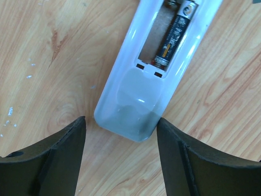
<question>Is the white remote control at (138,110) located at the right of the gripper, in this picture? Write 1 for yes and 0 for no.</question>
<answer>1</answer>
